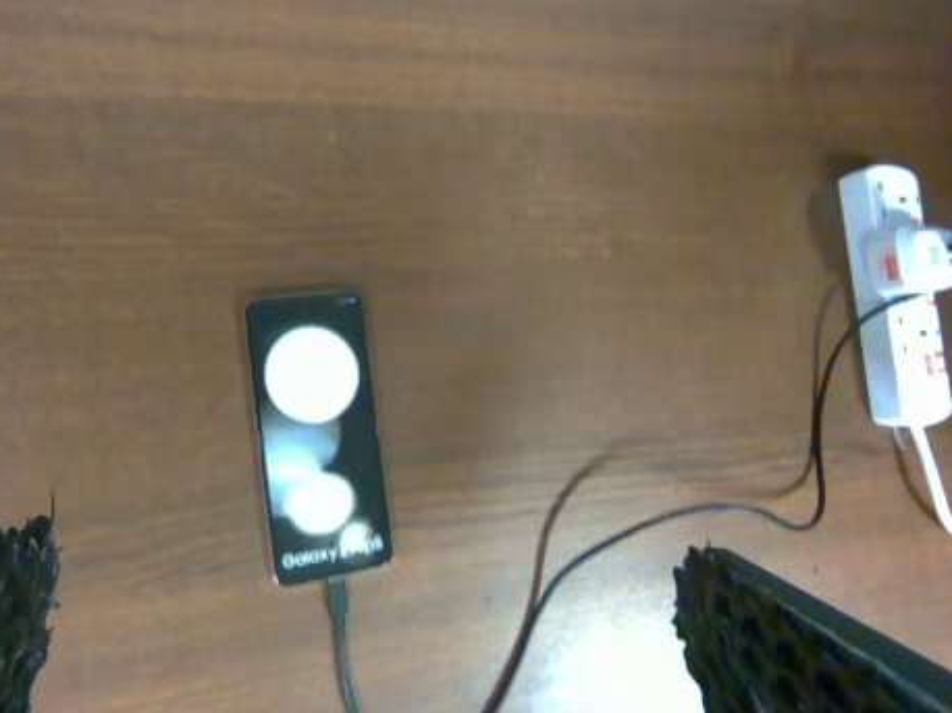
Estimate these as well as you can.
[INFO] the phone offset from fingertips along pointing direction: 244 mm.
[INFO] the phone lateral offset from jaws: Left by 31 mm.
